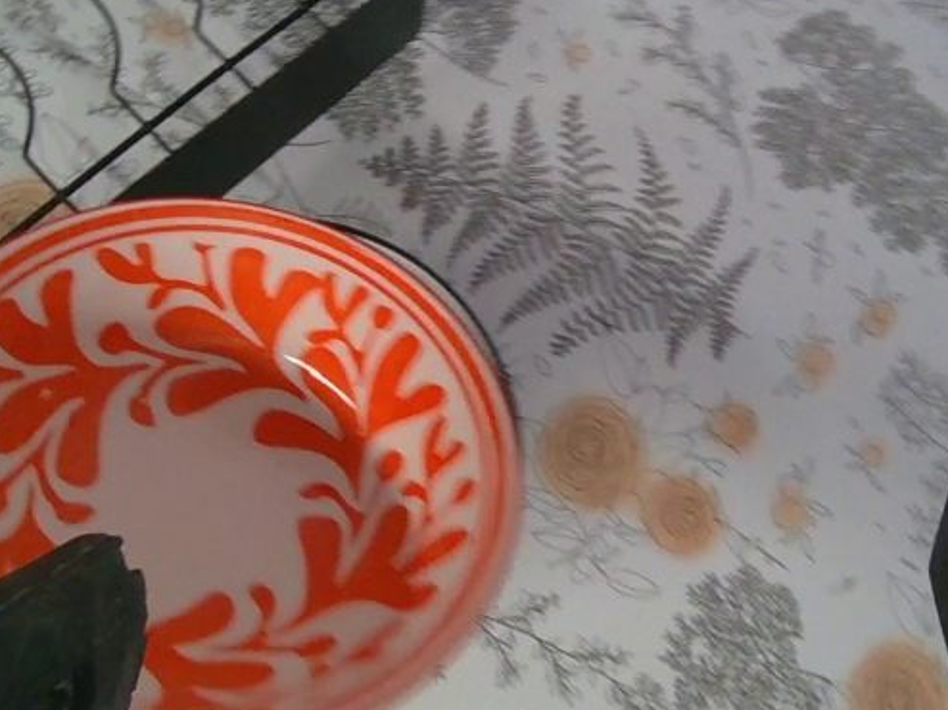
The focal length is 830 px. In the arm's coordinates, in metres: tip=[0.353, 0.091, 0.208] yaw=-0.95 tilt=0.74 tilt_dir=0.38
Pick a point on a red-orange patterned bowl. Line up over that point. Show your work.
Red-orange patterned bowl: at (190, 451)
Where the gripper would land: (461, 550)
Error right in the picture ≈ -0.061 m
Error up in the picture ≈ 0.021 m
Picture right, in the arm's axes = (cos(yaw), sin(yaw)) = (cos(-0.95), sin(-0.95)) = (0.582, -0.813)
Picture up, in the arm's axes = (-sin(yaw), cos(yaw)) = (0.813, 0.582)
Move = error right × picture right + error up × picture up = -0.061 × (0.582, -0.813) + 0.021 × (0.813, 0.582) = (-0.018, 0.062) m
Target = tip + move = (0.353, 0.091) + (-0.018, 0.062) = (0.335, 0.153) m
Length of the move = √((-0.018)² + 0.062²) = 0.065 m
Lined up already (within 0.02 m)? 0.065 ≥ 0.02, so no
